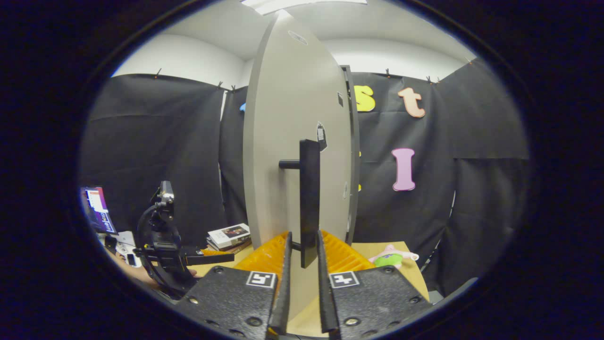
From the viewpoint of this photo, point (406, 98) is 70 cm away.
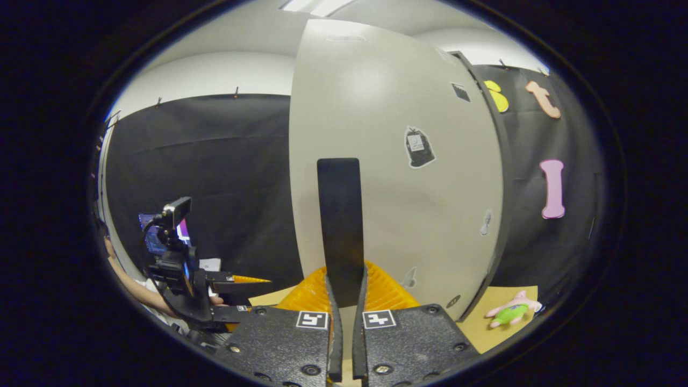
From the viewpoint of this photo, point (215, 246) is 92 cm away.
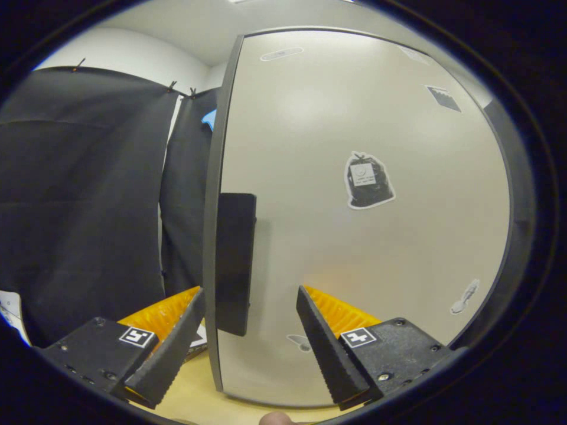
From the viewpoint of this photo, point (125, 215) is 57 cm away.
